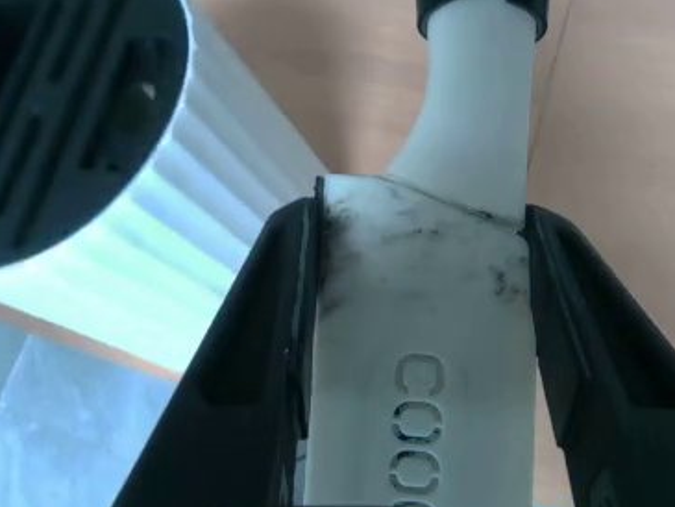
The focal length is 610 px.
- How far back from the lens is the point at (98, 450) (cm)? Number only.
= 138.6
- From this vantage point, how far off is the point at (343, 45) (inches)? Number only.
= 19.0
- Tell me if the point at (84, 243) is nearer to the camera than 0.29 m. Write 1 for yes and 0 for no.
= 1
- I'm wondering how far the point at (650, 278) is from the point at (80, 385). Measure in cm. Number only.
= 137.4
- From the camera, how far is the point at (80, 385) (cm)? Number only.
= 144.4
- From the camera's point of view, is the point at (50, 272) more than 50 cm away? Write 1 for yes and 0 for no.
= 0
